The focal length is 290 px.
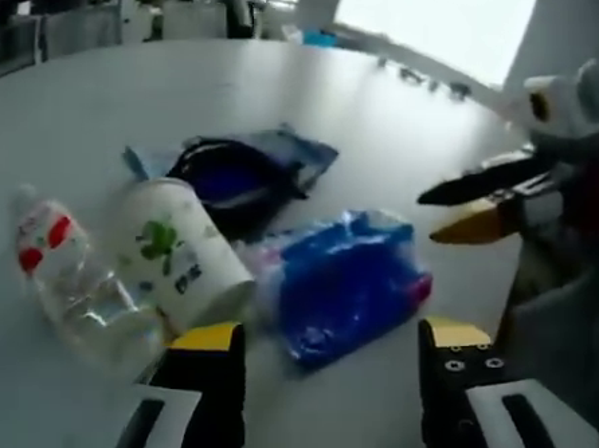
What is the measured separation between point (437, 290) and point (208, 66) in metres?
0.67

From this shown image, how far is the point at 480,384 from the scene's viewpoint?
0.06m

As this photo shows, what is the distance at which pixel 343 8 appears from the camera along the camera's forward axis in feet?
7.18

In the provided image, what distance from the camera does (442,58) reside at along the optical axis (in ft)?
5.90

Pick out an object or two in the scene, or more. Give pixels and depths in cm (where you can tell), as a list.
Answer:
- bottle (71, 271)
- cup (179, 254): 13.3 cm

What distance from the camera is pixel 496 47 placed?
1.45 m

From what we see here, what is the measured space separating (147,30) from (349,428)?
335.5 cm

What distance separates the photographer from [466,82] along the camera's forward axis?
170.7 centimetres

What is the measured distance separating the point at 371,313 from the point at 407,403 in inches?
2.74

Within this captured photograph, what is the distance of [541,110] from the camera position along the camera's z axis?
0.521 ft

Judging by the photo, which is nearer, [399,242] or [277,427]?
[277,427]

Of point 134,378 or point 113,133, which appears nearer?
point 134,378

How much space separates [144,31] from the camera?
83.83 inches

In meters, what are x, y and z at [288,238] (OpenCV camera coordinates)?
(-0.009, 0.012, 0.236)

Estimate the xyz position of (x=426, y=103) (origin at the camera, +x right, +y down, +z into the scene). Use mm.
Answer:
(416, -395, 814)

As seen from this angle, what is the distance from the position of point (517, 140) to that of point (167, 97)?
1.28 m

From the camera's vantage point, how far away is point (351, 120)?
491mm

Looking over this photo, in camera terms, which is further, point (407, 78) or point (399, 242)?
point (407, 78)
